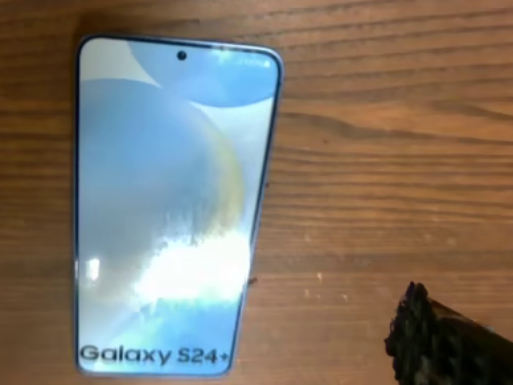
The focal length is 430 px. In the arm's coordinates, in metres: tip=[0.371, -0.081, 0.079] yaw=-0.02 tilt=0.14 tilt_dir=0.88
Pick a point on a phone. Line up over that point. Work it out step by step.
Phone: pixel (176, 97)
Going straight down, the gripper lands at: (179, 185)
Gap right in the image ≈ -0.002 m
Gap up in the image ≈ 0.034 m
Image right, in the arm's axes = (cos(yaw), sin(yaw)) = (cos(-0.02), sin(-0.02)) = (1.000, -0.020)
Image up, in the arm's axes = (-sin(yaw), cos(yaw)) = (0.020, 1.000)
Move = gap right × image right + gap up × image up = -0.002 × (1.000, -0.020) + 0.034 × (0.020, 1.000) = (-0.001, 0.034) m
New position = tip + move = (0.371, -0.081) + (-0.001, 0.034) = (0.370, -0.047) m
Distance to move = √((-0.001)² + 0.034²) = 0.034 m
Lined up to begin with (within 0.02 m)? 0.034 ≥ 0.02, so no
